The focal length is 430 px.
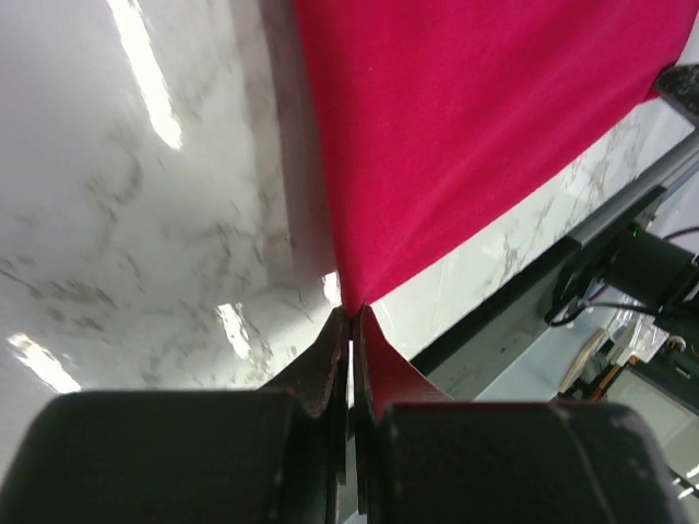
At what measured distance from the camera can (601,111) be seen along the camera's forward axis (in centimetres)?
20.9

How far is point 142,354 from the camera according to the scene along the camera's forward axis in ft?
0.37

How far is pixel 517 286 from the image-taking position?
32.0cm

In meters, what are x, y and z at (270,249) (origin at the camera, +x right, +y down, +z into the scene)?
(-0.025, -0.004, 0.124)

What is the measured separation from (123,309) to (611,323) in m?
0.94

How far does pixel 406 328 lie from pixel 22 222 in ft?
0.56

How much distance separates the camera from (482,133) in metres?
0.15

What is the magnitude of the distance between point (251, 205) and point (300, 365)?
0.04 metres

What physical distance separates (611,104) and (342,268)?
6.79 inches

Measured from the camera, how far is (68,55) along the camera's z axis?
70mm

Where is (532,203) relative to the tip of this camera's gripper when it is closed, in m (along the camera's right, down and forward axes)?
(0.102, -0.053, 0.092)

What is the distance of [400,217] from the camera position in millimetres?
144

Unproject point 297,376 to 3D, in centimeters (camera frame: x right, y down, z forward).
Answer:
(-1.2, 2.3, 8.8)

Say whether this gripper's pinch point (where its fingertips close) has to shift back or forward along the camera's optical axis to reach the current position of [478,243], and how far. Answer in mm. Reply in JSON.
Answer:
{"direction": "forward", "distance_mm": 73}

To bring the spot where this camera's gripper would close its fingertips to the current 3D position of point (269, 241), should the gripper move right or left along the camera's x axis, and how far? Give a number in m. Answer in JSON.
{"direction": "left", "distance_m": 0.023}

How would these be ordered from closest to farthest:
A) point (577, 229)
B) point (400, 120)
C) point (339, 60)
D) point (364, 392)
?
point (364, 392), point (339, 60), point (400, 120), point (577, 229)

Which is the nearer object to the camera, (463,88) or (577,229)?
(463,88)

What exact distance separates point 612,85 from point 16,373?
251mm

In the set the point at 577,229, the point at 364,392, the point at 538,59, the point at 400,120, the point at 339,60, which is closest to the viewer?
the point at 364,392

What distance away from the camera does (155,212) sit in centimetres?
9.5

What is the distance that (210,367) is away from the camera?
13.4 centimetres

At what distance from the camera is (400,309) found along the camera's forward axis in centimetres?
20.1

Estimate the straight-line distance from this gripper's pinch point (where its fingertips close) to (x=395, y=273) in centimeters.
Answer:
2.5

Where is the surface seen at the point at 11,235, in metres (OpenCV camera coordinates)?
(-0.064, -0.005, 0.078)

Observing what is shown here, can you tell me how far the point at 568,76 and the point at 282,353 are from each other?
15.7cm

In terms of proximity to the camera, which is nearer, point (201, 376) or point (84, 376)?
point (84, 376)
